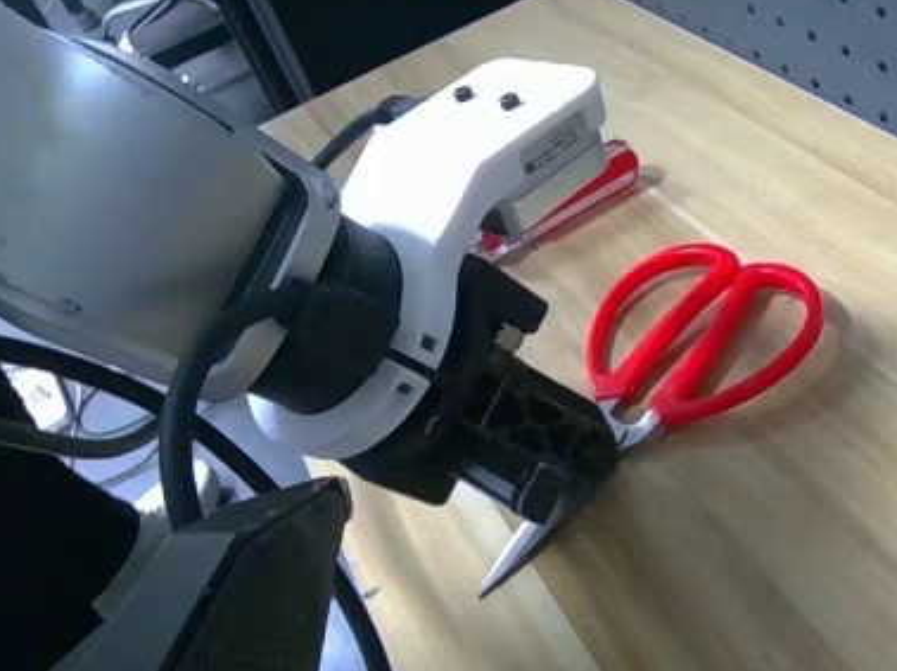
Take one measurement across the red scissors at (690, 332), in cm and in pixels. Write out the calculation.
True size ≈ 9.3 cm
Opposite edges: (589, 381), (805, 278)
Apparent size = √((805 − 589)² + (381 − 278)²) = 239 px
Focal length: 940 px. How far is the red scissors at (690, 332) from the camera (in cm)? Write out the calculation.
Depth = focal length × true size ÷ apparent size = 940 × 9.3 ÷ 239 = 36.6 cm
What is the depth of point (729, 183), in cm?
43.4
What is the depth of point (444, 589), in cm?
32.1
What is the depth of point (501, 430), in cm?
25.8
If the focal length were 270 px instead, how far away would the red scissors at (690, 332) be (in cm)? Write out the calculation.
Depth = focal length × true size ÷ apparent size = 270 × 9.3 ÷ 239 = 10.5 cm
